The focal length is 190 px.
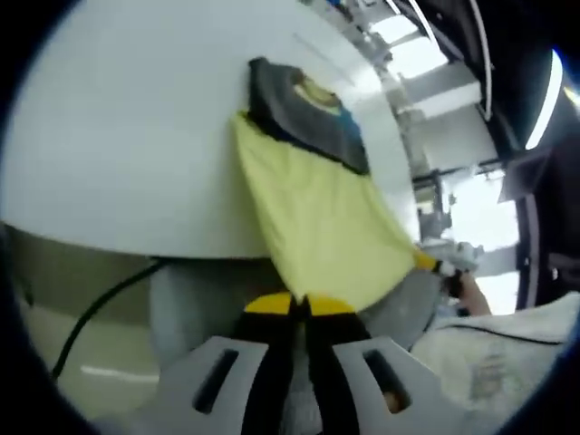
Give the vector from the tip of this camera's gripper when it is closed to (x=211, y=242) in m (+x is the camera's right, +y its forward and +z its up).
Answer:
(-0.084, 0.056, 0.020)

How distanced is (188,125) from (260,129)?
0.317 feet

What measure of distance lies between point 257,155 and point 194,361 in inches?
8.17

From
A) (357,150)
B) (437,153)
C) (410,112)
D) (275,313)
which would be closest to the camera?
(275,313)

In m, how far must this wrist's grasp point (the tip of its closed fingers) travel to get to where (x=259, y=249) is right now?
0.102

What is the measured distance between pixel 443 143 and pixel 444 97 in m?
1.216

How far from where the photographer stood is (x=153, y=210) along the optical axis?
0.474 feet

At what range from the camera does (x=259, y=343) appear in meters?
0.063

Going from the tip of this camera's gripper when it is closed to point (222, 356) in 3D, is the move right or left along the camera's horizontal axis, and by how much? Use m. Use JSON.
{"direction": "left", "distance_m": 0.026}

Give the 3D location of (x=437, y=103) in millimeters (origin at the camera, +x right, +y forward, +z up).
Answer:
(3099, 2919, 2410)

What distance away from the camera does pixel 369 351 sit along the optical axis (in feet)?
0.185

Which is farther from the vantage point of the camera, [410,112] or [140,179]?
[410,112]

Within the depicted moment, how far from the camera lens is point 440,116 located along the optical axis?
11.112ft

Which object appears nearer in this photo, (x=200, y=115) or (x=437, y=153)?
(x=200, y=115)

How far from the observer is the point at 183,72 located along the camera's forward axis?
172 millimetres

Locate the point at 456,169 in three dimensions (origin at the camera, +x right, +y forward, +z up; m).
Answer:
(0.862, 0.765, 0.231)

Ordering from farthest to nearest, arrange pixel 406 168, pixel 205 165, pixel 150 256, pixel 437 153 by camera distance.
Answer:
pixel 437 153
pixel 406 168
pixel 205 165
pixel 150 256

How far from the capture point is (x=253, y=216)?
21.8cm

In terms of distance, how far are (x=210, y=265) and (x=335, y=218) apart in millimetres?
170

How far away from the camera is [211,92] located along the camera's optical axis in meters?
0.201

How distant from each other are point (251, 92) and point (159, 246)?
23.9 cm

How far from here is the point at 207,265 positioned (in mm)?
177

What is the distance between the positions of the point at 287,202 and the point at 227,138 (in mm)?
107

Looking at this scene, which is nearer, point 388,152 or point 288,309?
point 288,309

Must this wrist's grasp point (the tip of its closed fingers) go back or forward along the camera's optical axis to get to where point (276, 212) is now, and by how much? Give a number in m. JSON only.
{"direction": "forward", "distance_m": 0.067}

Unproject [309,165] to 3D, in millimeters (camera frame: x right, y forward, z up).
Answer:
(17, 268, 67)

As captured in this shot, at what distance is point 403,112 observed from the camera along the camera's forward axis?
3.080 meters
